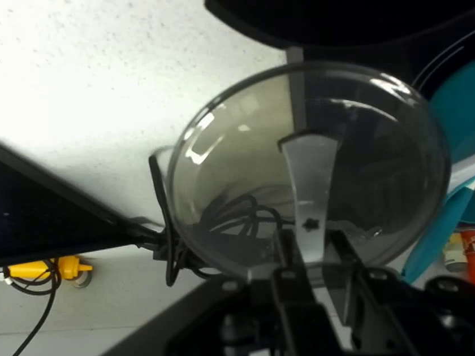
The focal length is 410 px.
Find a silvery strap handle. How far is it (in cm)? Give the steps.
Pixel: (313, 169)
Edge pixels: (307, 134), (325, 239)
Span in the image = sqrt((325 - 307)**2 + (239 - 134)**2) = 107 px
Real span ~ 4.2 cm
Distance = focal length * real span / span in the image = 410 * 4.2 / 107 = 16.1 cm
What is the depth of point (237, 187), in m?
0.180
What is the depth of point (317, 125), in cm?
16.4
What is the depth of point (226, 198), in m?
0.183
